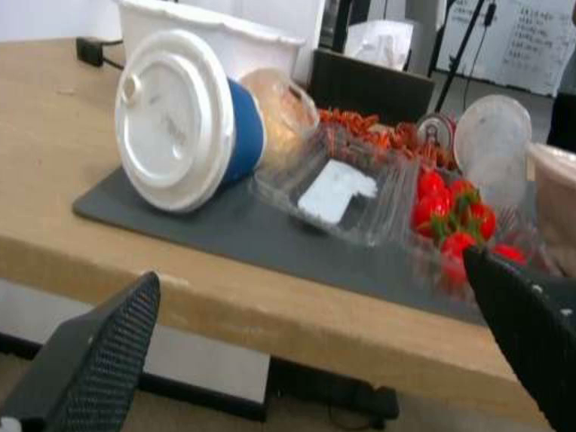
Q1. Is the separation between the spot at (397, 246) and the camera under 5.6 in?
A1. No

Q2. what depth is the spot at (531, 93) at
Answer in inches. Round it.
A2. Around 96 in.

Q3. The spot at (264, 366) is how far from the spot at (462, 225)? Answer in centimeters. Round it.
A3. The distance is about 79 cm.

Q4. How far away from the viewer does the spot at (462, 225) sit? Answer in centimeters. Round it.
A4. Somewhere near 29 cm.

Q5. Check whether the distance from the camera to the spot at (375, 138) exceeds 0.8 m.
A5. No

